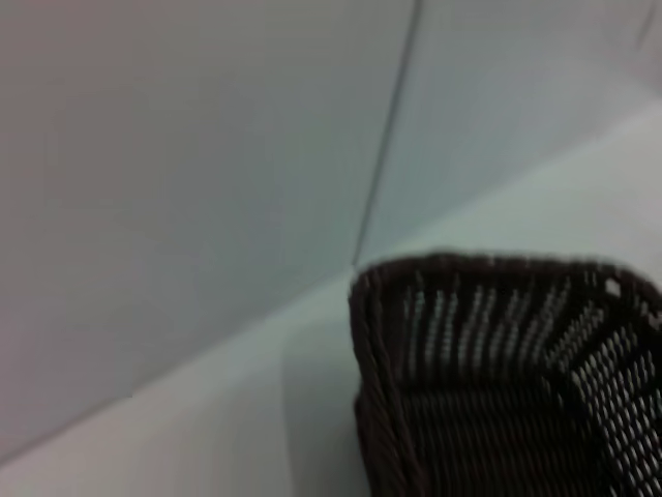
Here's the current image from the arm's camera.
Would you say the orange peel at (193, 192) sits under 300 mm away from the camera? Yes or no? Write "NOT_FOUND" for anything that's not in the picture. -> NOT_FOUND
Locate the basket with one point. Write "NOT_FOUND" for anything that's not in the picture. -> (497, 383)
